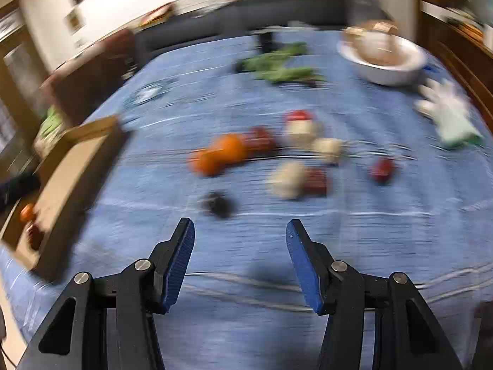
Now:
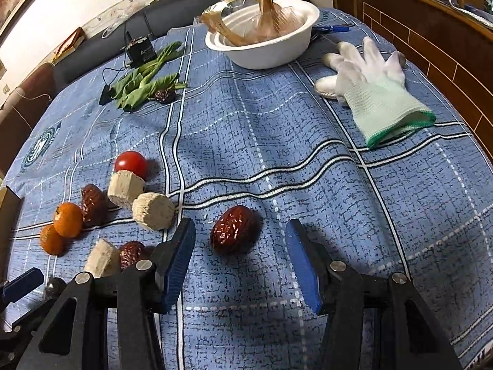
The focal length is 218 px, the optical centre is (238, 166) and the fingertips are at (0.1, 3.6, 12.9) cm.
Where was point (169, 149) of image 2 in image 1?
[327, 117]
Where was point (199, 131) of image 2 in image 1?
[345, 113]
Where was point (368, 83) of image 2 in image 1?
[449, 112]
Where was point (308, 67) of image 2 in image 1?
[408, 90]
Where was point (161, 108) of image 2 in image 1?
[307, 90]
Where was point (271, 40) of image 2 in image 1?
[394, 67]
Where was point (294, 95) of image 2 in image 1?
[404, 108]
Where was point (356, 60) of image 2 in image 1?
[440, 95]
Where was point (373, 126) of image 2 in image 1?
[449, 136]
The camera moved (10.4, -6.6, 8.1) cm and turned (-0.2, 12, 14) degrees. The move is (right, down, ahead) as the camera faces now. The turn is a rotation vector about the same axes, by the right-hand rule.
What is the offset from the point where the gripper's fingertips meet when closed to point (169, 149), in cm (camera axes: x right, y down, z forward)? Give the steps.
In image 1: (327, 117)
Lens distortion: too large to triangulate
Estimated depth ≈ 18.2 cm
Right of the camera ≈ -6.0 cm
Down from the camera ≈ -1.5 cm
Offset = (right, down, depth) - fingertips = (-6.0, -1.5, 18.2) - (0.1, 3.6, 12.9) = (-6.1, -5.1, 5.3) cm
If I closed now, would that point be between the fingertips? no
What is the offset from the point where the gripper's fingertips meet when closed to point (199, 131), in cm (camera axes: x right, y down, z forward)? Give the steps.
In image 1: (345, 113)
Lens distortion: too large to triangulate
Estimated depth ≈ 20.6 cm
Right of the camera = (x - centre x) · depth / focal length = (199 - 238) · 20.6 / 218 = -3.7 cm
Down from the camera = (y - centre y) · depth / focal length = (131 - 166) · 20.6 / 218 = -3.3 cm
Offset = (right, down, depth) - fingertips = (-3.7, -3.3, 20.6) - (0.1, 3.6, 12.9) = (-3.8, -6.9, 7.7) cm
If I closed now, would that point be between the fingertips? no
